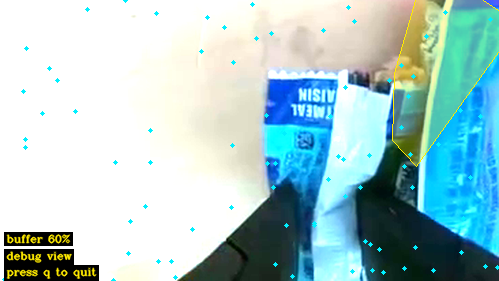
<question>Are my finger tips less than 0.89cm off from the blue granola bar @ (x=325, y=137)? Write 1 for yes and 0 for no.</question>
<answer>0</answer>
